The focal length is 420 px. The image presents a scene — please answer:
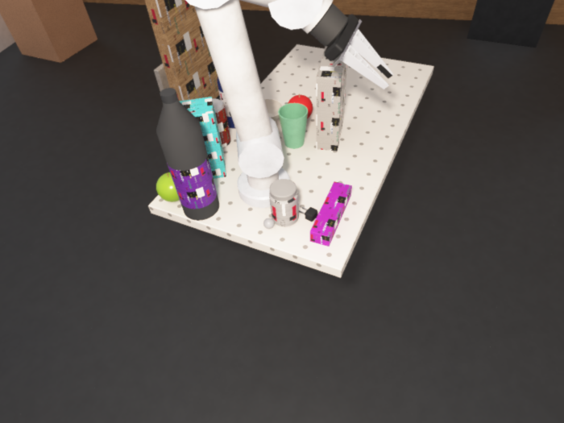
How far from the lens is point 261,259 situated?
1968 mm

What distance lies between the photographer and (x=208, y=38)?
0.74 m

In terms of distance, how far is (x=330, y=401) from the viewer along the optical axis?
1.50 meters

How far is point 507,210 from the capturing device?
2.08 meters

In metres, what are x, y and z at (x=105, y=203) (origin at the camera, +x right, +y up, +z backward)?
(-0.964, 0.043, -2.294)

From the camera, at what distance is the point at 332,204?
3.124 ft

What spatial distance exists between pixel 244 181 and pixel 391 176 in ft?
4.78

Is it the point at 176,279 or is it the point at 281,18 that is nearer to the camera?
the point at 281,18

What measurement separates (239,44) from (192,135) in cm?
19.6

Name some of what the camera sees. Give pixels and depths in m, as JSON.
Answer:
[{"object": "box", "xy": [329, 103], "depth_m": 1.036}, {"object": "bottle", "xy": [187, 158], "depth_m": 0.858}, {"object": "charger", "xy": [309, 213], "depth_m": 0.954}, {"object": "cup", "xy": [293, 126], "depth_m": 1.092}]

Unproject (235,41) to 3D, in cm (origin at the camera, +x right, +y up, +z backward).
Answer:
(-8.1, 29.6, -74.1)

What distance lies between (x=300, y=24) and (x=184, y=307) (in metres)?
1.35

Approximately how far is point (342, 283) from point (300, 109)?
0.95m

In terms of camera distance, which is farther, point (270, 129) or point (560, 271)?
point (560, 271)

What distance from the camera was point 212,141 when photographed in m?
1.01

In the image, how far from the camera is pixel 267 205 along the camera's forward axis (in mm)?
995

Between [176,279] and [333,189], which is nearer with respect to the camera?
[333,189]

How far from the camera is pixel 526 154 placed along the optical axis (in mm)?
2361
